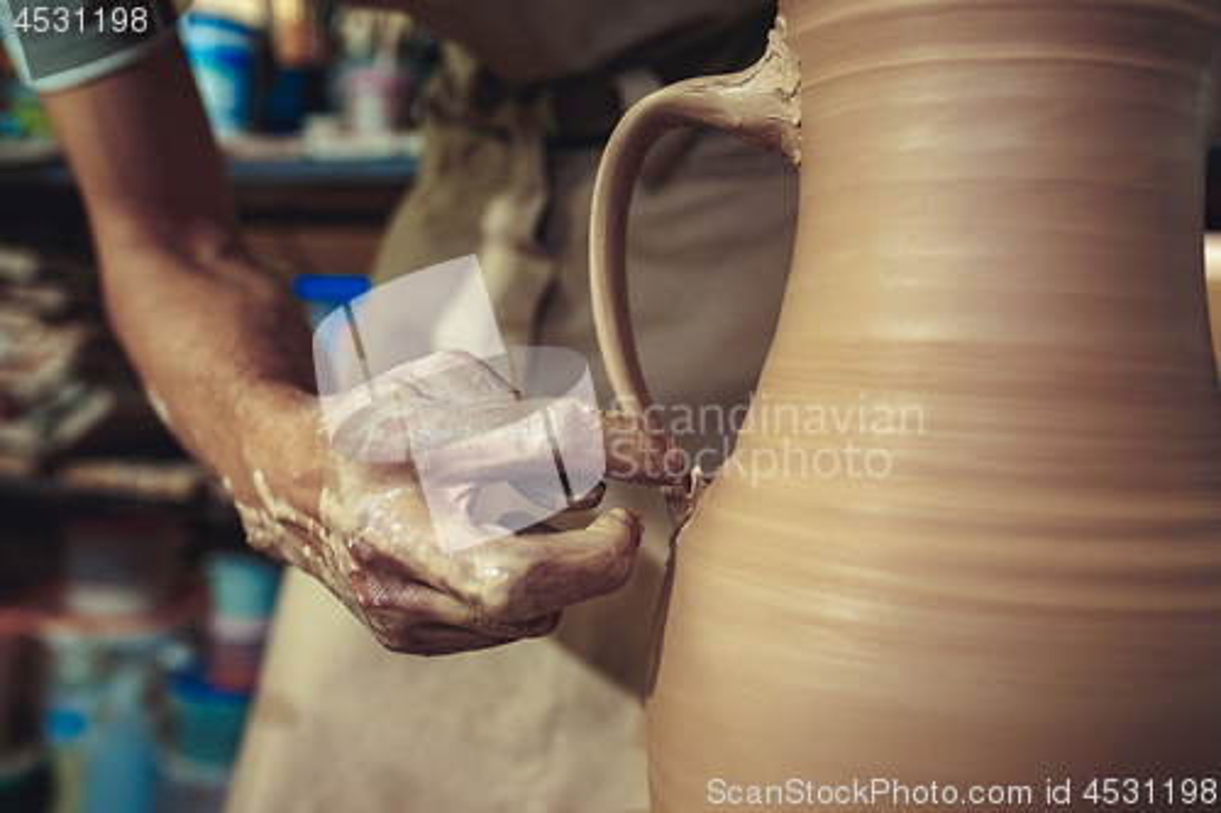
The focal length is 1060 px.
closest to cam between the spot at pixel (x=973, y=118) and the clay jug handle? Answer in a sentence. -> Looking at the spot at pixel (x=973, y=118) and the clay jug handle, the camera sits closer to the spot at pixel (x=973, y=118).
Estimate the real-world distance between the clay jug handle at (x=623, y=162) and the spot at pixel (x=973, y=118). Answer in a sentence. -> The distance from the clay jug handle at (x=623, y=162) to the spot at pixel (x=973, y=118) is 14.6 centimetres.
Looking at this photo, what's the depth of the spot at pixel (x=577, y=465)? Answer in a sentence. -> The distance between the lens and the spot at pixel (x=577, y=465) is 38.8 centimetres.
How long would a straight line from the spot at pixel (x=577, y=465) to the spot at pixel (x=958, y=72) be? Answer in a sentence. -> distance from the spot at pixel (x=577, y=465) to the spot at pixel (x=958, y=72) is roughly 19.0 centimetres
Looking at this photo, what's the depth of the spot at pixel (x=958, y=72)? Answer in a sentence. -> In camera coordinates, the spot at pixel (x=958, y=72) has a depth of 36.2 centimetres.
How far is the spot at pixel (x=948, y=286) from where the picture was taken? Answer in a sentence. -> From the viewpoint of this photo, the spot at pixel (x=948, y=286) is 36.5 centimetres away.
